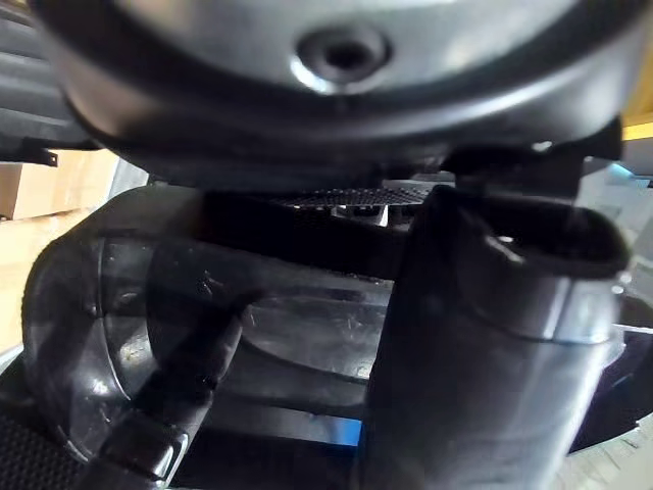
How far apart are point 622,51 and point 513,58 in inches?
0.56

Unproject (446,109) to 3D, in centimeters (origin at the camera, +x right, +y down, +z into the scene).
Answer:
(1.7, -2.4, 4.8)

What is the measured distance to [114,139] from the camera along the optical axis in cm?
5.9

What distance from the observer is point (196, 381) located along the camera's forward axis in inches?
4.59

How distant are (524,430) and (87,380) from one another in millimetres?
166

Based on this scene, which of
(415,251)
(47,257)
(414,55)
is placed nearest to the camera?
(414,55)

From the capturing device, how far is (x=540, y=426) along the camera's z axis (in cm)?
6.2

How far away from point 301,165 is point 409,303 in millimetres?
39

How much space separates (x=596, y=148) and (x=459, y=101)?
0.087 ft

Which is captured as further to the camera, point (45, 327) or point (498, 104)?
point (45, 327)

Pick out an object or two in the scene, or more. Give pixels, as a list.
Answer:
- glossy shell (254, 326)

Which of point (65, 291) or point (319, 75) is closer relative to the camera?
point (319, 75)

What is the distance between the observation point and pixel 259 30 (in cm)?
4.3

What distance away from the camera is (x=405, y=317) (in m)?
0.073

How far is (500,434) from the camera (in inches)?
2.51

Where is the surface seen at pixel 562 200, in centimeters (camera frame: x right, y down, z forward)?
(4.1, -1.1, 5.7)

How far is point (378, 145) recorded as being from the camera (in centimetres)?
5.4

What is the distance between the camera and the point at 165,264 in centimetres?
11.9
